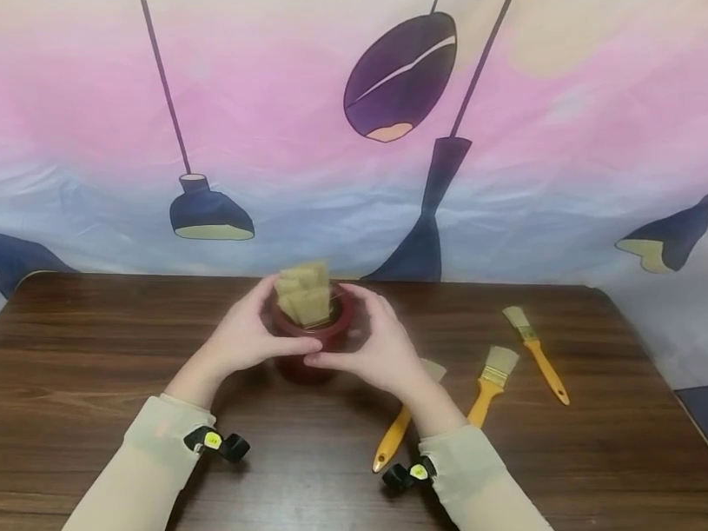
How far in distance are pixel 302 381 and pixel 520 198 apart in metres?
0.387

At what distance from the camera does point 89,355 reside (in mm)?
548

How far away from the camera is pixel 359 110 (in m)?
0.406

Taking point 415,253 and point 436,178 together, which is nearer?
point 436,178

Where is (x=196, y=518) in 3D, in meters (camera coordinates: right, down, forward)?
(-0.170, 0.306, 0.416)

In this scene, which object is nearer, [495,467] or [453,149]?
[495,467]

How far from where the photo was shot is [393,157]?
478 mm

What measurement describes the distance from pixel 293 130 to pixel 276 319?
0.234 metres

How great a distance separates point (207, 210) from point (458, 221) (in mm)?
334

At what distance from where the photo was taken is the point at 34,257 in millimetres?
601

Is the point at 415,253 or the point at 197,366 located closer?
the point at 197,366

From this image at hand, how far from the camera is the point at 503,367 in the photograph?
1.995ft

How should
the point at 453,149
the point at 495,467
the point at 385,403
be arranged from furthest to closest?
the point at 385,403
the point at 453,149
the point at 495,467

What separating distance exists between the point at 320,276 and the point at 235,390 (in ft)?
0.717

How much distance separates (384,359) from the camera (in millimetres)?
461

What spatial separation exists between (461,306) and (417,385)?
27.2 cm

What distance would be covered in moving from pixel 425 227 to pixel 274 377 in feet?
1.022

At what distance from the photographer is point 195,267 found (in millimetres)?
665

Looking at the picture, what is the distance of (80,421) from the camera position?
1.564ft

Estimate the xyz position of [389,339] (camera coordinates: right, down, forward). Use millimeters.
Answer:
(39, 93, 473)

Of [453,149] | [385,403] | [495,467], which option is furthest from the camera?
[385,403]

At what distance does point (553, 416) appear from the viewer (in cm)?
57.1

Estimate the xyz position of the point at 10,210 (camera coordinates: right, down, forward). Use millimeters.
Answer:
(-449, -80, 485)
